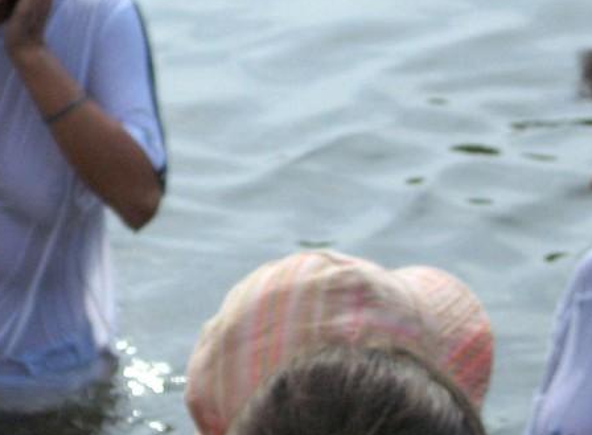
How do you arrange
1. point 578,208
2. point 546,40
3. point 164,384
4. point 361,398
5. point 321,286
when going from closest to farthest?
point 361,398
point 321,286
point 164,384
point 578,208
point 546,40

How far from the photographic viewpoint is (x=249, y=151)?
8.47m

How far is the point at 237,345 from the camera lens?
304 centimetres

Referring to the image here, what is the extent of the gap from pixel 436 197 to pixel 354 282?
497 cm

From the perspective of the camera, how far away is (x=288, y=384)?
2.51 meters

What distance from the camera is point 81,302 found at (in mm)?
5907

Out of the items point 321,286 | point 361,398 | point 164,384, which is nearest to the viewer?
point 361,398

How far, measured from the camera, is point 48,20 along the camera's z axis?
5429mm

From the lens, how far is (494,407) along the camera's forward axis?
6587 millimetres

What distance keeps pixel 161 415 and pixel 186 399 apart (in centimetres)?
338

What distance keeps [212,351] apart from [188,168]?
17.5ft

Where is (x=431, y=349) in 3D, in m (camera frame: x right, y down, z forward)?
(0.18, 0.18, 3.03)

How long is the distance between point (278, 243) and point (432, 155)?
0.94 meters

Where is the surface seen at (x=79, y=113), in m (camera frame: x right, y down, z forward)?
(-0.51, -0.24, 5.33)

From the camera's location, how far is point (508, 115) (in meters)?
8.72

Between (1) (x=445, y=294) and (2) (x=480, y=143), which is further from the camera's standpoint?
(2) (x=480, y=143)

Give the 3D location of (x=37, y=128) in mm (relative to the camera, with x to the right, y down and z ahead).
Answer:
(-625, -214, 5511)

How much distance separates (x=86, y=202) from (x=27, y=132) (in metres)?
0.25

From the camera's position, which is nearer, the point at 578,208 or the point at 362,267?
the point at 362,267

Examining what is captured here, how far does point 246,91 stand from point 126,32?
356 cm

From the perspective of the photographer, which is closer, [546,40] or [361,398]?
[361,398]

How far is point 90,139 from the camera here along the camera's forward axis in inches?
210

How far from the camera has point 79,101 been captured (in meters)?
5.34
